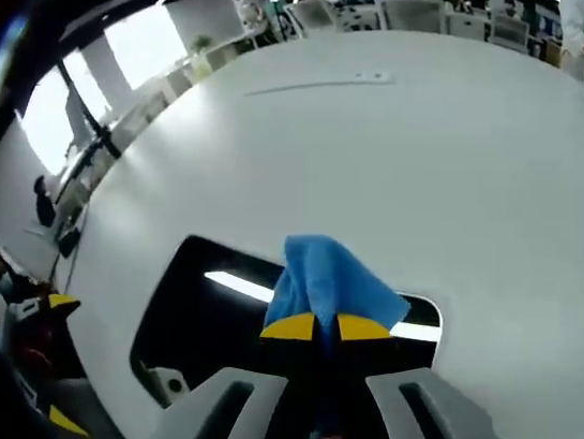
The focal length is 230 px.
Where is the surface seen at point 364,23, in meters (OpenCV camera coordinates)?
(0.650, -1.931, 1.509)

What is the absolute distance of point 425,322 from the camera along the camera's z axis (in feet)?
0.348

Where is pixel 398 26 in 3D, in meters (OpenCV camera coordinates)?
(0.652, -1.273, 0.953)

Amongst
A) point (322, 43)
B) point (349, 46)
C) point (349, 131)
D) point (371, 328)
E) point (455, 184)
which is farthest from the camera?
point (322, 43)

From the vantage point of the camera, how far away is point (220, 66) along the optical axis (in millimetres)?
3006

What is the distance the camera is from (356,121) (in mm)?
245

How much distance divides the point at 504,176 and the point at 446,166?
0.213ft

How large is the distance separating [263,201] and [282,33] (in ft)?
13.318

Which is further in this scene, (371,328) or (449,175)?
(449,175)

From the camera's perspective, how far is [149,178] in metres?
0.342

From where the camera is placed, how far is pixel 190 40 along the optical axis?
136.05 inches

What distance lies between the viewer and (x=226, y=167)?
10.55 inches

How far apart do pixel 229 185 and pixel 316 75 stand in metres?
0.296

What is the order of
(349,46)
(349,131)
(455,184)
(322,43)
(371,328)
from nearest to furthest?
1. (371,328)
2. (455,184)
3. (349,131)
4. (349,46)
5. (322,43)

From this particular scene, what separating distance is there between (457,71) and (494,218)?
1.155 feet

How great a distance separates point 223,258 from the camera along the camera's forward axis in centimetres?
18.4

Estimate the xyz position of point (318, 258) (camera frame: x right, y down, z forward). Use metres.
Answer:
(0.015, 0.022, 0.129)

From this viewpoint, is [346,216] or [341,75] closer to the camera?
[346,216]

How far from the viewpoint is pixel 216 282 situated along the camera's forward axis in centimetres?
17.2

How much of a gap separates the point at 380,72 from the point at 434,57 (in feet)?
0.596

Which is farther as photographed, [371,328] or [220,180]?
[220,180]

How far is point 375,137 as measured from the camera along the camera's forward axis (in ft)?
0.717

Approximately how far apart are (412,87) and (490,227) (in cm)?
25.3
